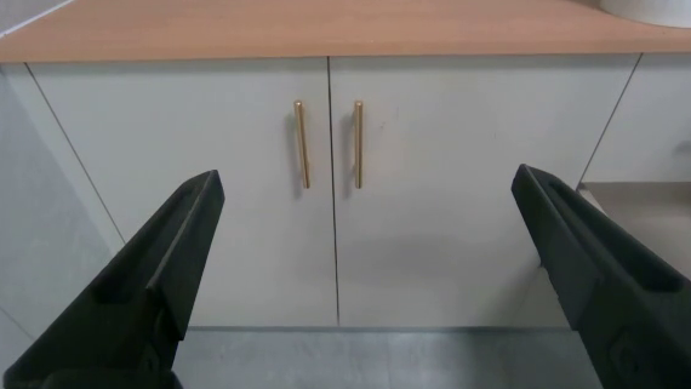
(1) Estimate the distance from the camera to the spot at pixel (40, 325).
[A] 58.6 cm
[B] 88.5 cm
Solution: [A]
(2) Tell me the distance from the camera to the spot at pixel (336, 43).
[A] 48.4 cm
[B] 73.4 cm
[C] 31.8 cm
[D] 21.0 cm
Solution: [A]
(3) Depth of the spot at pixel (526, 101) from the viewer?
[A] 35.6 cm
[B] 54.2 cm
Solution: [B]
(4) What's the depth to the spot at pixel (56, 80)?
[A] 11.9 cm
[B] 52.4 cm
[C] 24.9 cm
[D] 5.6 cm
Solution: [B]
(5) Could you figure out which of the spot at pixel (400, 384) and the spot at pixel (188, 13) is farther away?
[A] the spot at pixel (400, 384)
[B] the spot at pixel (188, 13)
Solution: [A]
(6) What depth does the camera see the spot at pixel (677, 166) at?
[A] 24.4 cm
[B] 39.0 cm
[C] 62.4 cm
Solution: [C]
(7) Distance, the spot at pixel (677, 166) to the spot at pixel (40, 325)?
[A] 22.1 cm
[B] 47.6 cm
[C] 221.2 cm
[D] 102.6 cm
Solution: [D]
